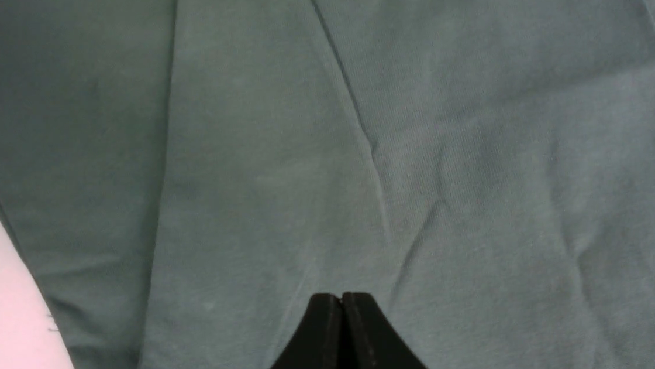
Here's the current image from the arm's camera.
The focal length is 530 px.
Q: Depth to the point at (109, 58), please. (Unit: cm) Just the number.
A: 20.0
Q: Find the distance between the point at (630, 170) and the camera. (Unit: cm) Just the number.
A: 17.3
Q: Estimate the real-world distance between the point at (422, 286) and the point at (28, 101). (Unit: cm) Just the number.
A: 15.9
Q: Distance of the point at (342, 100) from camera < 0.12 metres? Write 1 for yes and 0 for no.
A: 0
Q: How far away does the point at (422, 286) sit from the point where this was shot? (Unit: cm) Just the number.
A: 17.4
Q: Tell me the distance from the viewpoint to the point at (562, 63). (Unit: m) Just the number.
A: 0.181
